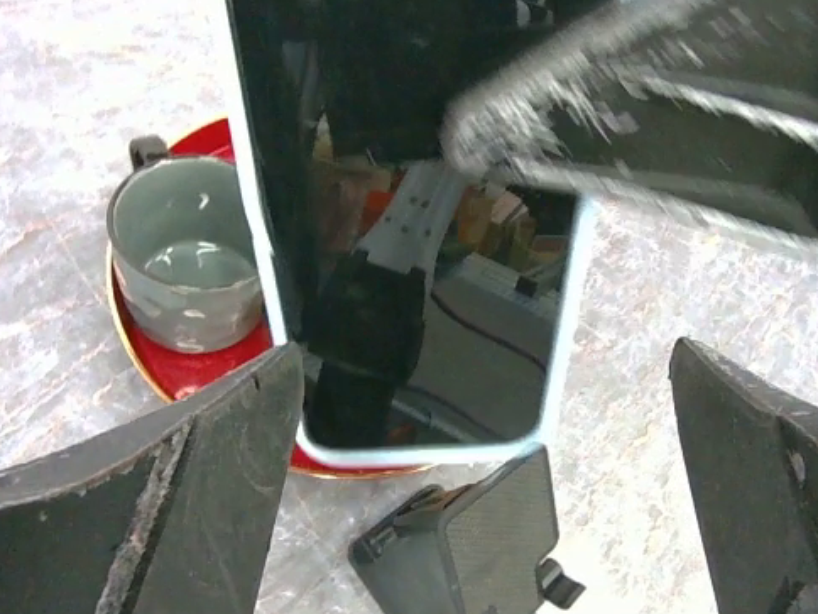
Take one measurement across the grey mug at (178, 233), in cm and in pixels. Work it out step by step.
Actual span ≈ 12.6 cm
Endpoints: (161, 141), (201, 352)
Span in pixels = √((201 - 161)² + (352 - 141)²) = 215 px
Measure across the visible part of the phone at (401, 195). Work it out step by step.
Actual span ≈ 7.4 cm
Endpoints: (242, 190), (590, 202)
Span in pixels = √((590 - 242)² + (202 - 190)²) = 348 px
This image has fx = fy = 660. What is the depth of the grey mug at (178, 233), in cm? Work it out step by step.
Distance from the camera = focal length · actual span / span in pixels = 660 · 12.6 / 215 = 38.7 cm
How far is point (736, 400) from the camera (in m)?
0.111
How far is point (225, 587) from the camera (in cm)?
10.6
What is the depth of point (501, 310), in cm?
16.5
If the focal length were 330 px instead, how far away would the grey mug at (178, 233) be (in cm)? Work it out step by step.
Distance from the camera = focal length · actual span / span in pixels = 330 · 12.6 / 215 = 19.3 cm
